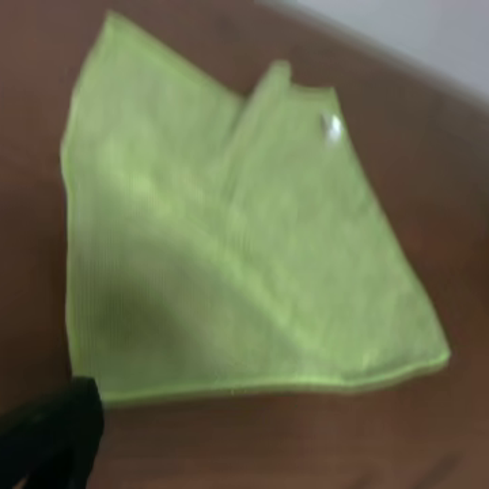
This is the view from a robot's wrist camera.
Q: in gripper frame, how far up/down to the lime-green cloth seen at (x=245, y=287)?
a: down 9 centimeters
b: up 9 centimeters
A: a: down 9 centimeters
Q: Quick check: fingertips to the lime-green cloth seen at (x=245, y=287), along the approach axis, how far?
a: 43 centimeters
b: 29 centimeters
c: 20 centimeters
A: c: 20 centimeters
